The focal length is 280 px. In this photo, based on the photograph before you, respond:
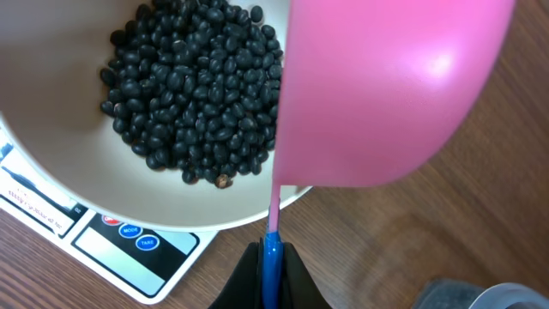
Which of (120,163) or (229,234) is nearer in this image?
(120,163)

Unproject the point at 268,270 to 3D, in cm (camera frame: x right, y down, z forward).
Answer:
(-0.1, 3.1, 7.3)

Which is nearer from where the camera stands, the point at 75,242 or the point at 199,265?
the point at 75,242

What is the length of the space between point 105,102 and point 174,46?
0.172 ft

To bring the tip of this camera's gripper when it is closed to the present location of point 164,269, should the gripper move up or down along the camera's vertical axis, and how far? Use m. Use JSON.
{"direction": "down", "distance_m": 0.047}

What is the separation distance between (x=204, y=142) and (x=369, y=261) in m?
0.184

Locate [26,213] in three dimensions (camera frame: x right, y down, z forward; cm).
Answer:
(-16.0, 3.9, 18.0)

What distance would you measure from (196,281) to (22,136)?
15.7cm

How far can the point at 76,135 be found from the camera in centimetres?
14.1

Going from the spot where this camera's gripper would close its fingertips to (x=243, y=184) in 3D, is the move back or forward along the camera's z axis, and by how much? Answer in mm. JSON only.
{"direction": "forward", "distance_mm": 77}

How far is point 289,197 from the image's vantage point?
13.1cm

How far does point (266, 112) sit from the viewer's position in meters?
0.186

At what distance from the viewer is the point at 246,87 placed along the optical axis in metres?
0.177

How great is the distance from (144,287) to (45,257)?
7.4 centimetres

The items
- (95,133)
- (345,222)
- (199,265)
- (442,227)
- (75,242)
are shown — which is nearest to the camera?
(95,133)

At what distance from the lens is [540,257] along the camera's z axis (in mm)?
294

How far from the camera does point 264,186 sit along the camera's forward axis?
164mm

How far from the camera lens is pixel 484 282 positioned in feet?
0.910

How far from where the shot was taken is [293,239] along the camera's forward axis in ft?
0.773

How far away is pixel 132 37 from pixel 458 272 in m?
0.344

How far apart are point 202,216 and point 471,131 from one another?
0.932 ft

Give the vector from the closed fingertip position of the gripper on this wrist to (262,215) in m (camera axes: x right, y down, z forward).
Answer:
(-0.004, -0.007, 0.032)

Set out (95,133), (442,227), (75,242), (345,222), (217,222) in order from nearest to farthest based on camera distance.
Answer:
(217,222) < (95,133) < (75,242) < (345,222) < (442,227)

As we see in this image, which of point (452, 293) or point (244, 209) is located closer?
point (244, 209)

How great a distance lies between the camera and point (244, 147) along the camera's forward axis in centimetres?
17.6

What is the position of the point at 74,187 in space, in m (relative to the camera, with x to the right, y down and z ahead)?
(-0.080, 0.014, 0.112)

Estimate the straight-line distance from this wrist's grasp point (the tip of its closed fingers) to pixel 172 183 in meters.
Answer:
0.094
